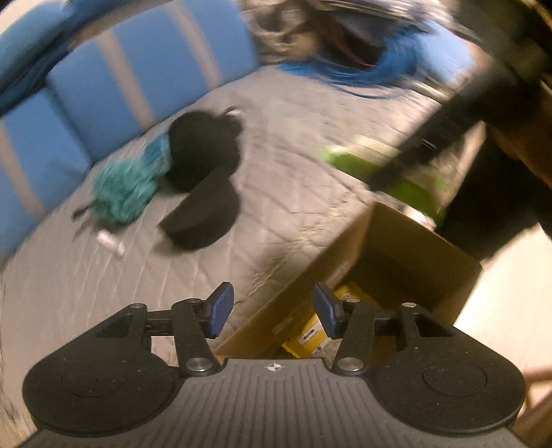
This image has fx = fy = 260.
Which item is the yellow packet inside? The brown open-topped container
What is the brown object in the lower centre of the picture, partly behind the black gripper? An open cardboard box
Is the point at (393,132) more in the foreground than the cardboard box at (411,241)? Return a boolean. false
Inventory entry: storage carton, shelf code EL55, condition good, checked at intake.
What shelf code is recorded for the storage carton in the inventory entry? The recorded shelf code is EL55.
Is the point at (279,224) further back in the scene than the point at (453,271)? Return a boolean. true
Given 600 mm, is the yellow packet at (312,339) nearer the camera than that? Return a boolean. true
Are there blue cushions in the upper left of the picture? Yes, there are.
